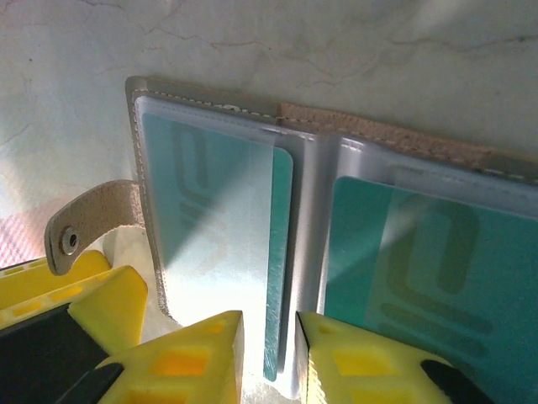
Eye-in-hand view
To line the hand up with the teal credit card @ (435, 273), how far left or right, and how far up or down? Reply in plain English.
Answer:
1.3 inches to the right and 1.2 inches up, then it's aligned.
